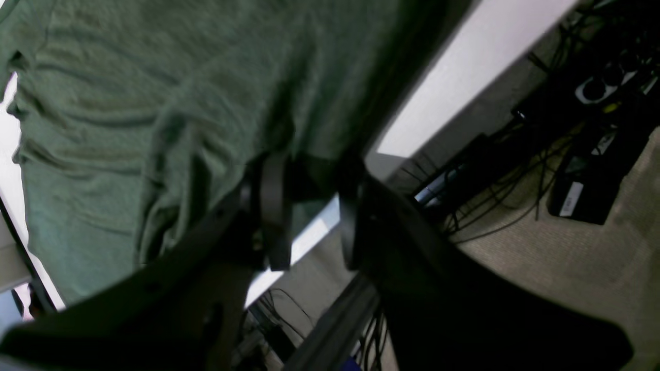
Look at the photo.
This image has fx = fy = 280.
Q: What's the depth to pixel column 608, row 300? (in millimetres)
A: About 676 mm.
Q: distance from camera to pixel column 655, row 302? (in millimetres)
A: About 632 mm.
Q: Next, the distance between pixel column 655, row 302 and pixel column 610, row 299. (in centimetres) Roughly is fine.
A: About 8 cm.
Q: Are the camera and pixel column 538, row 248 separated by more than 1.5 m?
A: Nope.
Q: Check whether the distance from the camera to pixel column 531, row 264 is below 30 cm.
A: Nope.
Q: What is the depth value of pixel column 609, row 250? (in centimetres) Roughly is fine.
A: About 65 cm.
